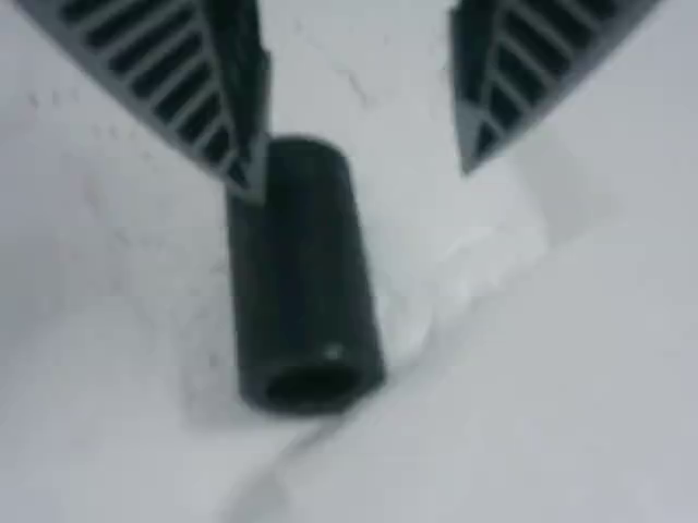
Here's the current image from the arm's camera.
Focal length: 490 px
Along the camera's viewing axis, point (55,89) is 0.13 meters out.
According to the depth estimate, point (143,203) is 0.14 meters from the camera.
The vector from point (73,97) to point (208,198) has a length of 0.04 meters.
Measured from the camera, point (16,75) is 0.13 meters away.
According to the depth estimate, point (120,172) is 0.14 meters from the camera.
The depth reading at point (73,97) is 0.13 meters.
